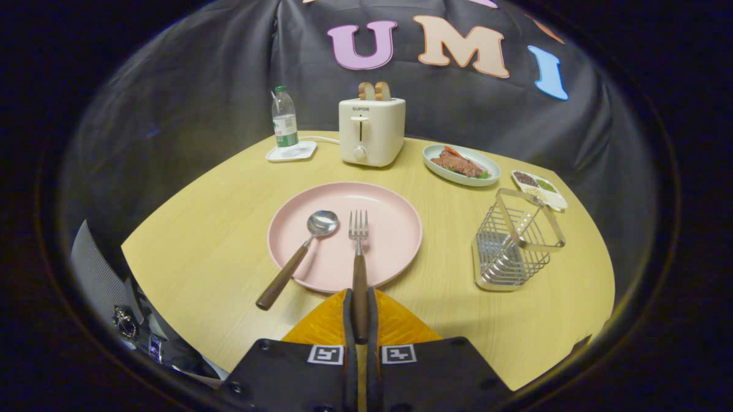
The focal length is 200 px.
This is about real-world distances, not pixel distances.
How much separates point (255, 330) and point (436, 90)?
912 mm

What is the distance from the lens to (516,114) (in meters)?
0.541

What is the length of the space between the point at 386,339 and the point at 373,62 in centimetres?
91.2

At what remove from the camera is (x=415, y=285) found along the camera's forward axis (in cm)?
22.5

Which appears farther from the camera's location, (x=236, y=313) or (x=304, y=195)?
(x=304, y=195)

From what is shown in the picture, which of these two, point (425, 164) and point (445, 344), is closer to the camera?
point (445, 344)

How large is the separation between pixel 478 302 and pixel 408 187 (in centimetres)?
28.9

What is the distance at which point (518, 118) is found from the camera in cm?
54.6

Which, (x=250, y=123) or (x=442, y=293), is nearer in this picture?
(x=442, y=293)

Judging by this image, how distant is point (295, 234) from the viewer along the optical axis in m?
0.282

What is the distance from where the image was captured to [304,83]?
731 mm

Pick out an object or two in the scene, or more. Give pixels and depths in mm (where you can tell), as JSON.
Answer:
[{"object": "fork", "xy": [359, 262]}, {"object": "toaster", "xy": [371, 132], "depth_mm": 404}, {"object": "pink plate", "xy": [395, 229], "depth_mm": 295}, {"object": "water bottle", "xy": [284, 119]}, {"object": "wooden table", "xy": [210, 247], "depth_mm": 259}, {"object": "wire cutlery holder", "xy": [514, 244]}]

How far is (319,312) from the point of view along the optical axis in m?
0.105

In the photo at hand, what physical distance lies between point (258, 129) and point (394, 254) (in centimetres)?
88.3

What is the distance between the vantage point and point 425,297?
0.681 ft

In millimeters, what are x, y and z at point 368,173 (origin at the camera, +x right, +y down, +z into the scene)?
(4, -85, 458)

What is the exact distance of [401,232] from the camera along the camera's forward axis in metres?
0.286

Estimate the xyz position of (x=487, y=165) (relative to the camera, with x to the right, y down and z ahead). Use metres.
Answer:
(0.341, -0.135, 0.484)
